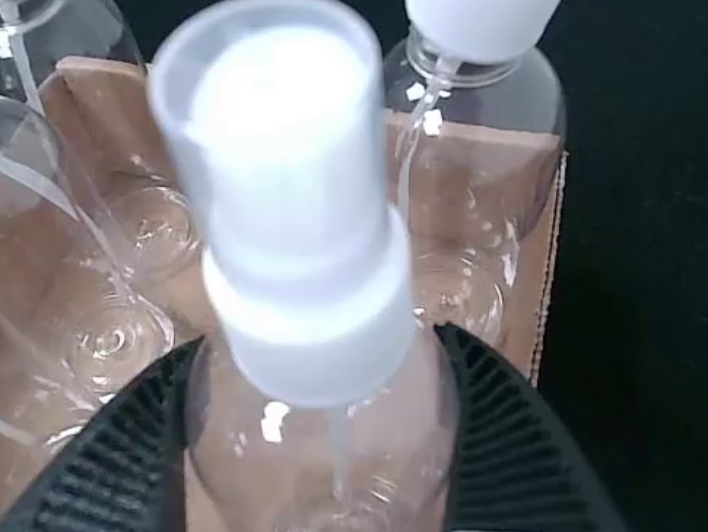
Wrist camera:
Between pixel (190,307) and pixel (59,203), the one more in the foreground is pixel (59,203).
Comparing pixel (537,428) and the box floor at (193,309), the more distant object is the box floor at (193,309).
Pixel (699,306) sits 20 cm from the camera.
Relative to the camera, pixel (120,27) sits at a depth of 15 cm.
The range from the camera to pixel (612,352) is 19 cm.
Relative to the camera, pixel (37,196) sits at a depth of 13 cm.
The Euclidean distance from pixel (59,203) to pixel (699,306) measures 17 cm.
